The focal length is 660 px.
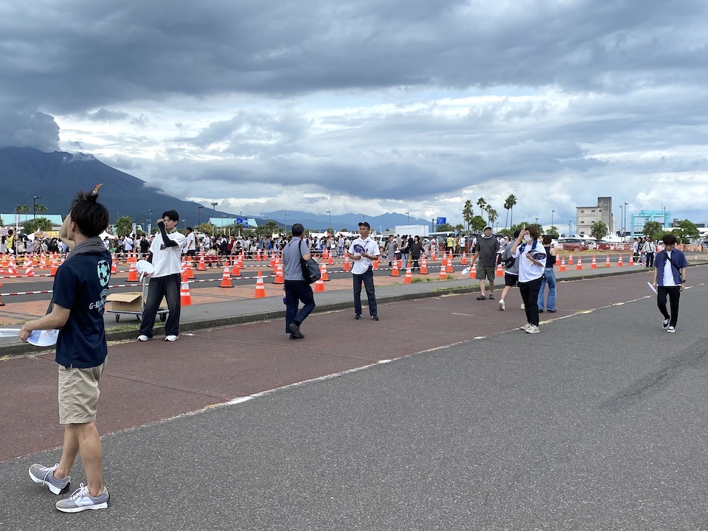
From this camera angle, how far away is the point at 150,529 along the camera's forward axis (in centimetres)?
353

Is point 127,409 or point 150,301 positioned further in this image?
point 150,301

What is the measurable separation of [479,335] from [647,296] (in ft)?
35.5

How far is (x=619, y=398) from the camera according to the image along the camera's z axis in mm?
6458

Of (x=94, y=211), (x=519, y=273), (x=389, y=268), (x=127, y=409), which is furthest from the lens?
(x=389, y=268)

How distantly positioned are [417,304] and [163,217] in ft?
25.6

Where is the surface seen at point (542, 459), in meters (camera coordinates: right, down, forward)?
(1.32, 1.36, 4.61)

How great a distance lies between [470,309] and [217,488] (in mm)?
11482

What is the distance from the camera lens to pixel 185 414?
584 centimetres

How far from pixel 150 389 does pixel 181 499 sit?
3.11m

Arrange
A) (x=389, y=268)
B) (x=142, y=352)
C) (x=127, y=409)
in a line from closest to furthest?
(x=127, y=409)
(x=142, y=352)
(x=389, y=268)

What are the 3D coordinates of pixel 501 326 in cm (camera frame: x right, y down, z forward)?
(271, 112, 1207)

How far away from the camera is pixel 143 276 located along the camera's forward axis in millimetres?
10456

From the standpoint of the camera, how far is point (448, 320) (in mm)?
12927

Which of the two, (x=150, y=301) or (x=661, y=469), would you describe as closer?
(x=661, y=469)

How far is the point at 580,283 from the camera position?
25048mm

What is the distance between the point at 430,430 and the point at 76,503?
106 inches

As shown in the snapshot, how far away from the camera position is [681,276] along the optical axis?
38.5ft

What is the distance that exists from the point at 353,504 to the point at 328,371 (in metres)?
3.98

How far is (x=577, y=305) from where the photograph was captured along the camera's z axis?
16.3 metres

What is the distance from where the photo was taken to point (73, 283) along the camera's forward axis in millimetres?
3787

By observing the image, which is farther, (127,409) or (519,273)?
(519,273)

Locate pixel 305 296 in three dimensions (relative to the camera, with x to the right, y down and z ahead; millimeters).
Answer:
(-763, 485, 10450)
